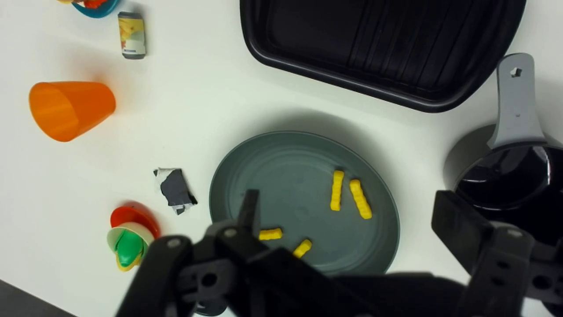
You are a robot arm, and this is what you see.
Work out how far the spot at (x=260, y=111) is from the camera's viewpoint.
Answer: 42.1 cm
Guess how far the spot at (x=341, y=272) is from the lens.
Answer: 46.6 cm
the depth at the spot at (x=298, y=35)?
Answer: 36.8 cm
